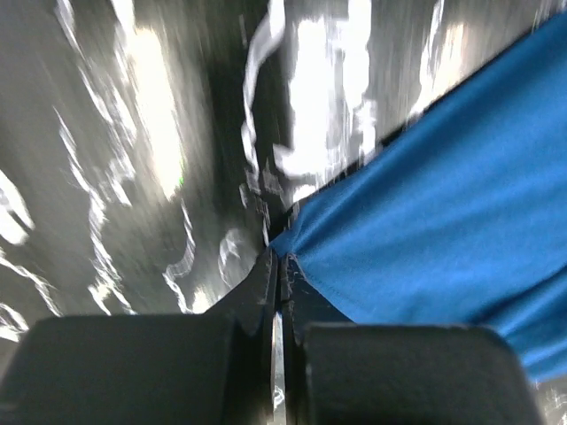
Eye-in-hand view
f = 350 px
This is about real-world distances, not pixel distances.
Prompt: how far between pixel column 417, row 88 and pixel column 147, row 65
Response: Approx. 87mm

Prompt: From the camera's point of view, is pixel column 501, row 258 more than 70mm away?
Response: Yes

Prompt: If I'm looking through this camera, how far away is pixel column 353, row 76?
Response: Approx. 112mm

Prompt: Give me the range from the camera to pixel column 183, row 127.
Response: Approx. 115mm

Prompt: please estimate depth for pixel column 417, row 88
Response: Approx. 116mm

